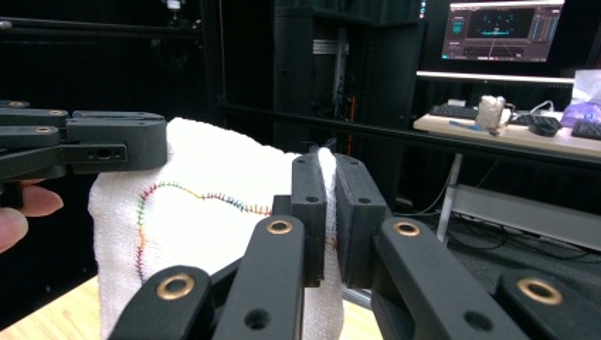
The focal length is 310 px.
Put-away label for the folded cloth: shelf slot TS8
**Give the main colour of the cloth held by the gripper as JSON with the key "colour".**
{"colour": "white"}

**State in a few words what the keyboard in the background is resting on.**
On the desk

**What depth would a depth sensor at the camera report for the surface at (241, 225)? In mm, please. A rough figure will do.**
120 millimetres.

**I need to know if the towel seen at (206, 206) is closer than 70 millimetres to the camera.**
No.

**What's the range from the camera to the surface at (377, 223)? In mm, please. A rough figure will do.**
80 millimetres.

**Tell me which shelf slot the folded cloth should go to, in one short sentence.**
The folded cloth should go to shelf slot TS8.

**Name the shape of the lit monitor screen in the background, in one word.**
Rectangular

